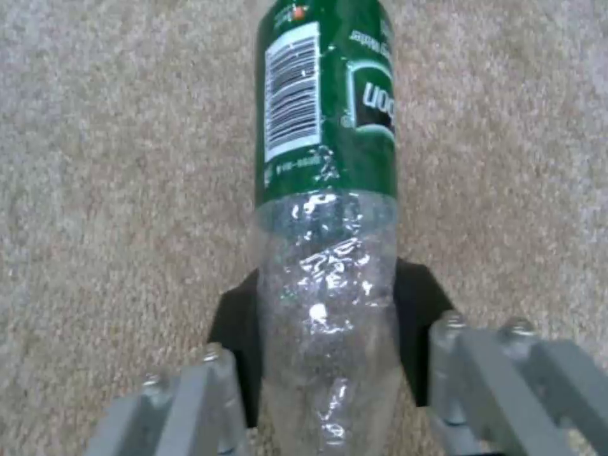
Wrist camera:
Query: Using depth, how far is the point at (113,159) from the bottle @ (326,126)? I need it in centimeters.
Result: 10.2 cm
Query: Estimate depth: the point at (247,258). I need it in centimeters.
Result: 13.4 cm
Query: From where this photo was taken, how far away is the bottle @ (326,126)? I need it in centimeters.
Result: 9.4 cm
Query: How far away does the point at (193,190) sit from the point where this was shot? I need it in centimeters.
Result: 13.8 cm
